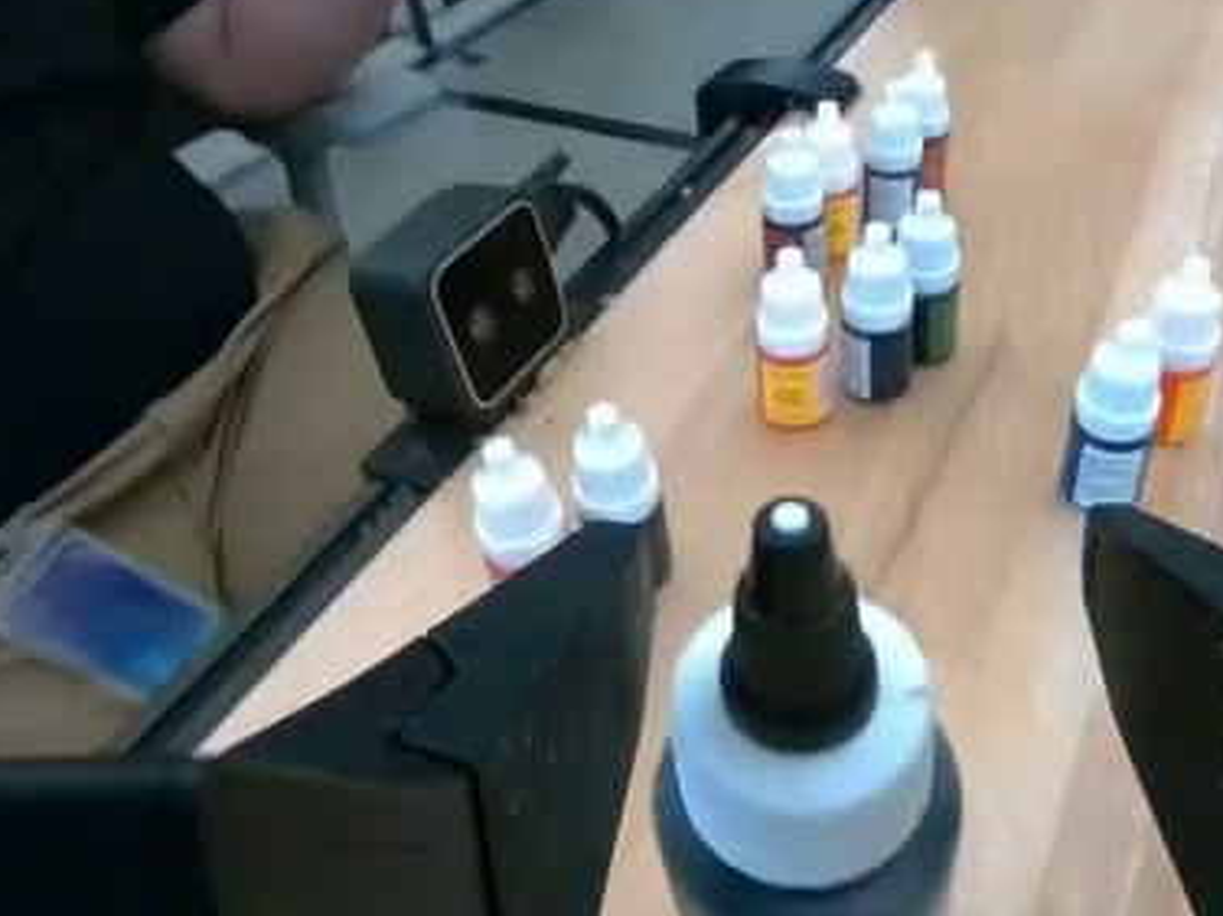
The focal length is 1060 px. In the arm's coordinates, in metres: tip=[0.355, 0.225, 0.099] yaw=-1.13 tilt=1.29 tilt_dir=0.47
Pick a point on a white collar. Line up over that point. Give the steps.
White collar: pixel (800, 810)
Spot straight below the gripper: below the image
Error right in the image: about -0.008 m
Error up in the image: about -0.023 m (measured parallel to the ground, though from here the point appears above the landing spot)
Image right, in the arm's axes = (cos(yaw), sin(yaw)) = (cos(-1.13), sin(-1.13)) = (0.427, -0.904)
Image up, in the arm's axes = (-sin(yaw), cos(yaw)) = (0.904, 0.427)
Move = error right * image right + error up * image up = -0.008 * (0.427, -0.904) + (-0.023) * (0.904, 0.427) = (-0.024, -0.003) m
Goal = tip + move = (0.355, 0.225) + (-0.024, -0.003) = (0.331, 0.222) m
Length of the move = sqrt((-0.024)^2 + (-0.003)^2) = 0.024 m
Lined up already (within 0.02 m)? 0.024 >= 0.02, so no
